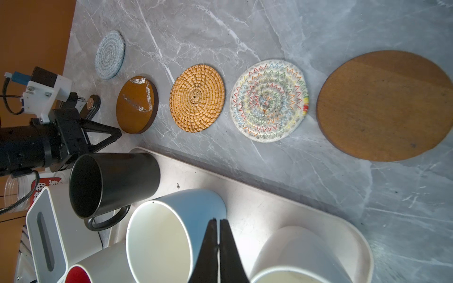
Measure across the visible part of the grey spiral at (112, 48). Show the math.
True size ≈ 11.2 cm
Edge pixels: (104, 79), (117, 30)
Size in the image = √((117 - 104)² + (79 - 30)²) = 51 px
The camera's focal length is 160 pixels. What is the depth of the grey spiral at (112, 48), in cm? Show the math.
Distance = focal length · true size / size in the image = 160 · 11.2 / 51 = 35.1 cm
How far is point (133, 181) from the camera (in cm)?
24.1
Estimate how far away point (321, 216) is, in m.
0.182
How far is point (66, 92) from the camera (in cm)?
26.8
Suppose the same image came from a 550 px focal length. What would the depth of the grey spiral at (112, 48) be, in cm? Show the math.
Distance = focal length · true size / size in the image = 550 · 11.2 / 51 = 120.8 cm
